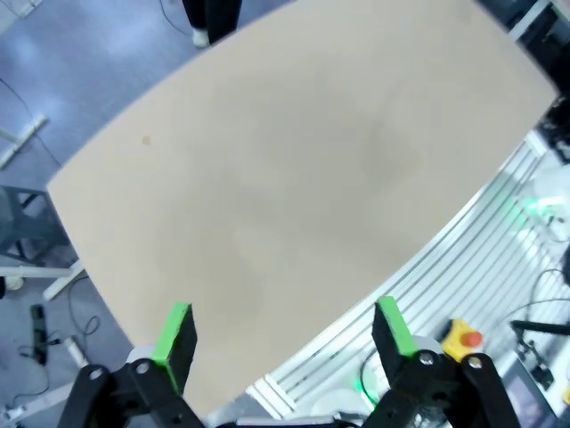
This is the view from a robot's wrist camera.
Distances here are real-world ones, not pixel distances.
The spot at pixel (85, 62) and the spot at pixel (485, 233) are 2274 mm apart.
Measured from the camera, the spot at pixel (517, 318) is 664 mm away.
The camera sees the spot at pixel (467, 266) at a depth of 687 mm.
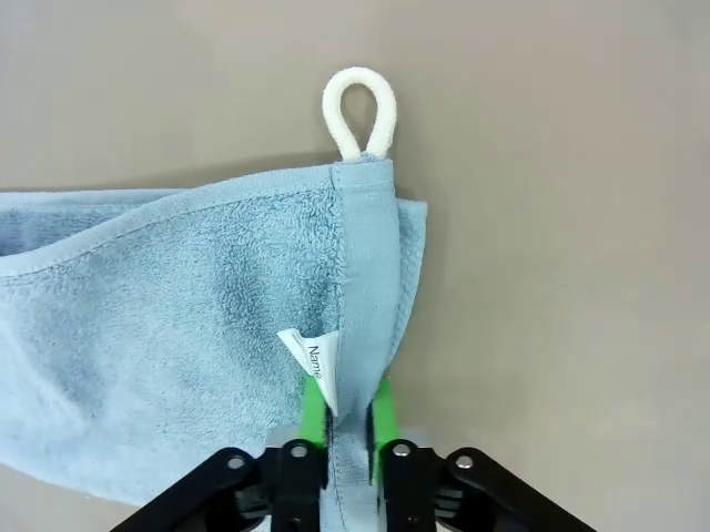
The spot at pixel (348, 242) and the spot at pixel (71, 378) are 145 mm apart.
Measured from the camera, the spot at pixel (335, 170) is 120 mm away.
The camera sees the spot at pixel (71, 378) at a depth of 150 mm.
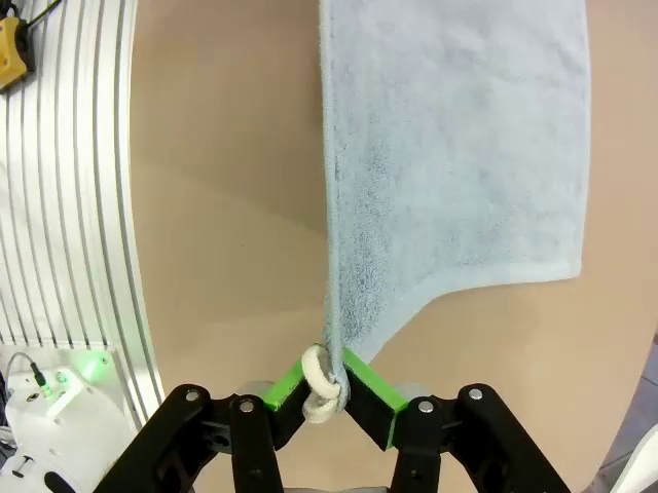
The spot at pixel (269, 258) and the spot at pixel (575, 187) are 277 mm apart.
Measured from the camera, the spot at pixel (353, 83) is 238 mm away.
The camera sees the spot at pixel (137, 390) at a depth of 437 mm.
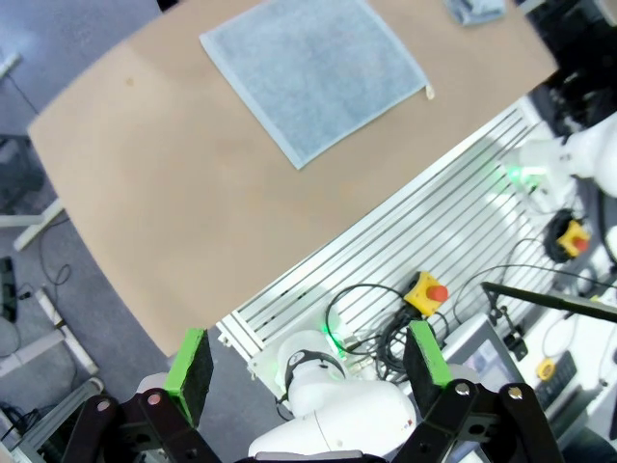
The spot at pixel (181, 335) and the spot at pixel (108, 225) are 259 mm apart.
Measured from the camera, the spot at pixel (517, 15) is 680 mm away.
The camera sees the spot at pixel (108, 225) at a depth of 611 mm.
